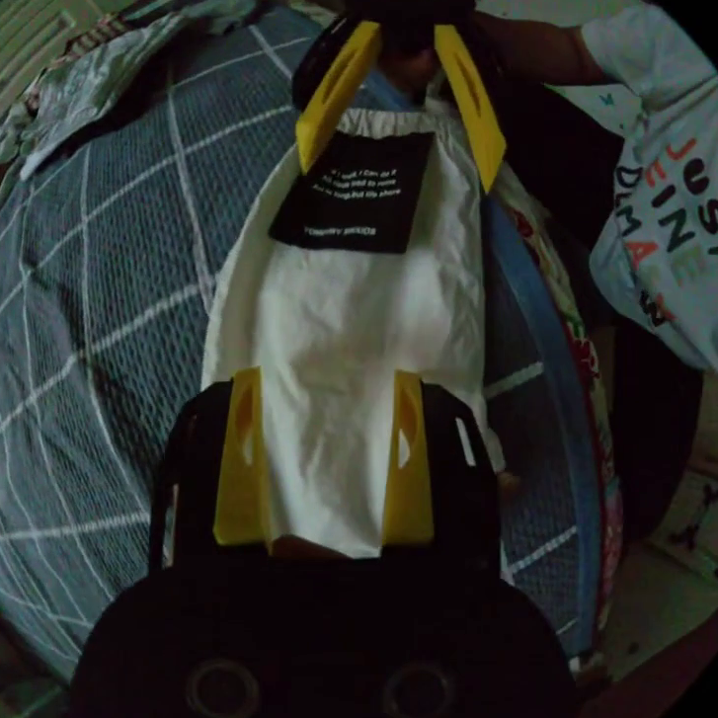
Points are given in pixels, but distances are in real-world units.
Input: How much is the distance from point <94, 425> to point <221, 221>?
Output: 28.2 cm
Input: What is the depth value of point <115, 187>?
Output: 25.1 cm
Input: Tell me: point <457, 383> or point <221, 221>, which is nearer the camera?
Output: point <457, 383>
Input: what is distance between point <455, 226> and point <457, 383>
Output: 14.2 cm
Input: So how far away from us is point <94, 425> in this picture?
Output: 22.7 cm
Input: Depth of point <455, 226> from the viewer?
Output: 23.6 cm
